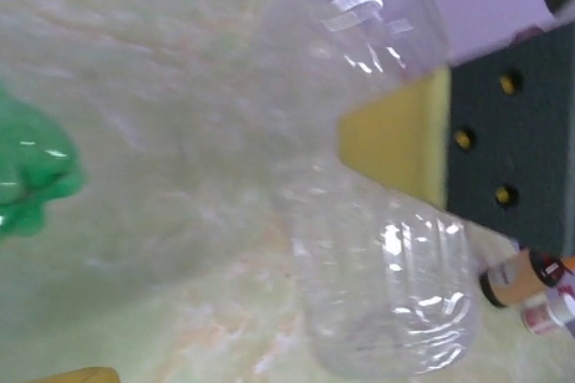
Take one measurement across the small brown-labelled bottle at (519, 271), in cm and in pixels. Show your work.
True size ≈ 3.9 cm
Edges: (513, 258), (531, 295)
Size in pixels = √((531 - 513)² + (295 - 258)²) = 41 px
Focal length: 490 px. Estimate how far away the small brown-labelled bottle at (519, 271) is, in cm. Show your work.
Depth = focal length · true size / size in pixels = 490 · 3.9 / 41 = 46.6 cm
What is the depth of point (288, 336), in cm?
31.2
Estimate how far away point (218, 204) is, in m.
0.33
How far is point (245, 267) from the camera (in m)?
0.32
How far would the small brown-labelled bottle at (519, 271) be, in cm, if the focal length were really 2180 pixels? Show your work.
Depth = focal length · true size / size in pixels = 2180 · 3.9 / 41 = 207.4 cm
